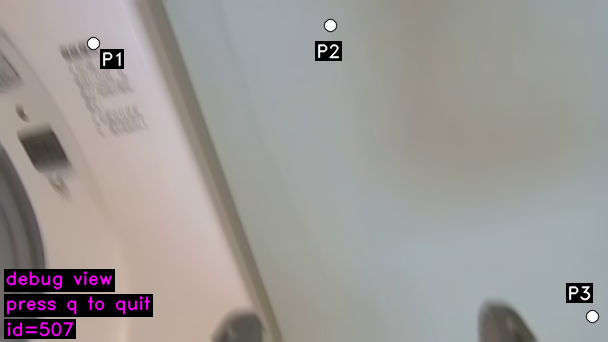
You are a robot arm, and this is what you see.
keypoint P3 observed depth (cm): 31.5
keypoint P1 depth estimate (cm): 29.1
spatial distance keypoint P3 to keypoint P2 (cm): 24.3
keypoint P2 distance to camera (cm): 26.7
